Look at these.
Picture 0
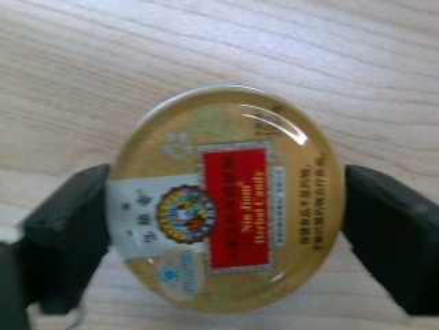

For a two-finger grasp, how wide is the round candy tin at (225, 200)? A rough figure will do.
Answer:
6 cm
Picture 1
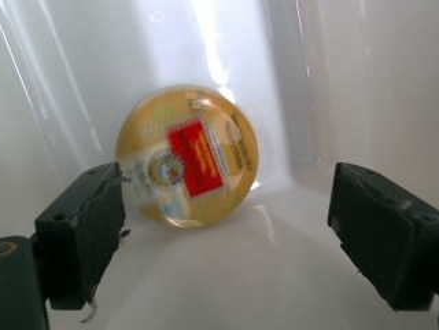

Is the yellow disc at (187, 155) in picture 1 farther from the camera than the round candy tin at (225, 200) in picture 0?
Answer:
Yes
